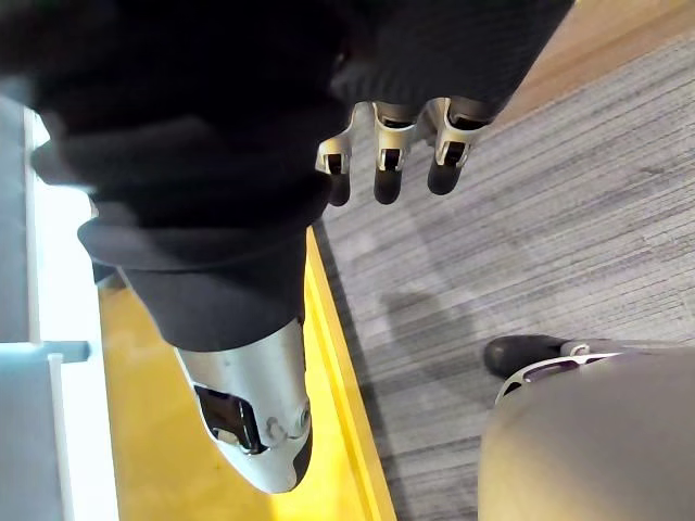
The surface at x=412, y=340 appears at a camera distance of 60.6 cm.
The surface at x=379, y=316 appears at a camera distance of 63.8 cm.
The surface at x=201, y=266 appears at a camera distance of 4.9 cm.
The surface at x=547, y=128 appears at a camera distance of 57.1 cm.
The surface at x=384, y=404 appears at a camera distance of 60.8 cm.
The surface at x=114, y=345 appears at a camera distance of 59.9 cm.
